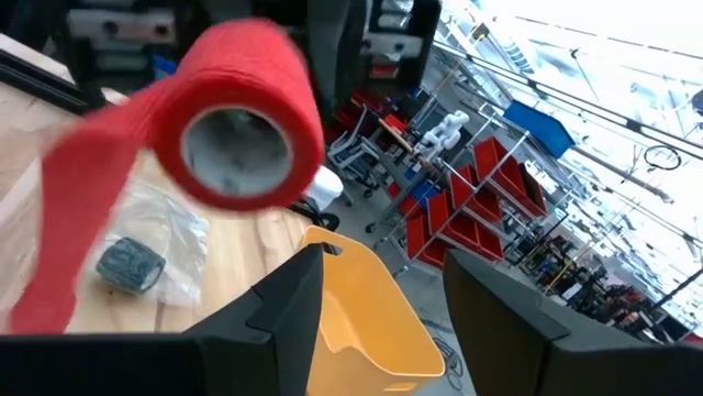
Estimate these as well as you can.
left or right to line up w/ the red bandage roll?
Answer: Left
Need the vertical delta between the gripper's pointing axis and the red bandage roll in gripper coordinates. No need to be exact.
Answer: Up 48 millimetres
